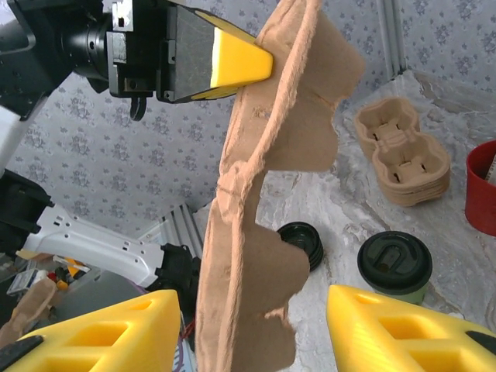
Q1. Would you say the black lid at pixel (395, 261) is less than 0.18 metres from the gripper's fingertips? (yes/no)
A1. No.

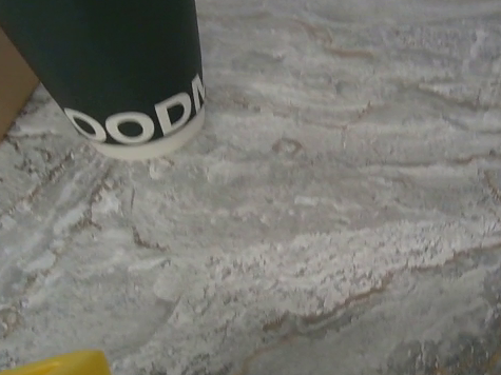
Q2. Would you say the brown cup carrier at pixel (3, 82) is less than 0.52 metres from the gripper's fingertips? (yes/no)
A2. Yes.

